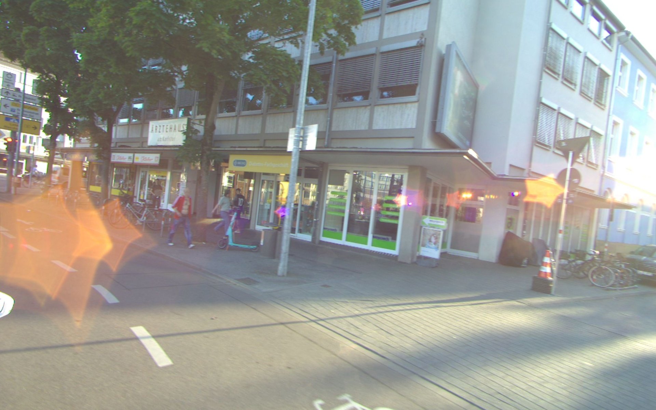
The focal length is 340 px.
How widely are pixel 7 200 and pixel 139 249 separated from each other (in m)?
13.2

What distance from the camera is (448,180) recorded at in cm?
1358

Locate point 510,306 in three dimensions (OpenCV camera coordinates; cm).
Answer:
(383, 187, 711)

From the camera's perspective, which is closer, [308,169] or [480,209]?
[480,209]

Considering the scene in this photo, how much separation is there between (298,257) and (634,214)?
77.9 feet

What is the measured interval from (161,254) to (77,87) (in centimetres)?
1005

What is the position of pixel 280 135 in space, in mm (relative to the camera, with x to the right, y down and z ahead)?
(-2068, -3229, 14305)

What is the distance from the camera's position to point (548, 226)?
51.7ft

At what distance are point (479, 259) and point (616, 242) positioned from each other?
1294 centimetres

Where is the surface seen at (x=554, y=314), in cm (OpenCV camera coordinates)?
(456, 195, 684)

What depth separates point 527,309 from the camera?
703 cm

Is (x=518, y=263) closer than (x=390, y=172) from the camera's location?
No

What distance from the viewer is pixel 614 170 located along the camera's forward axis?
767 inches

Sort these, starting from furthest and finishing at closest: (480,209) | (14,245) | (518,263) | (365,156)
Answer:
(480,209)
(518,263)
(365,156)
(14,245)

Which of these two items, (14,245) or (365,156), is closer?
(14,245)

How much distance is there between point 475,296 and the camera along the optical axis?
7.57 m

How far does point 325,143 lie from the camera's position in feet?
42.3

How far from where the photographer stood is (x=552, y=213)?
51.9ft

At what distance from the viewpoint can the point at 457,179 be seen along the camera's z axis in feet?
43.3

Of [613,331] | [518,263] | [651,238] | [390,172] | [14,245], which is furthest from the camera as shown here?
[651,238]

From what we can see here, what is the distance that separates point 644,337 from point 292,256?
7820 millimetres

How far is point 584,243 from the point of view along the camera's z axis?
707 inches

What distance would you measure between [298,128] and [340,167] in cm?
548
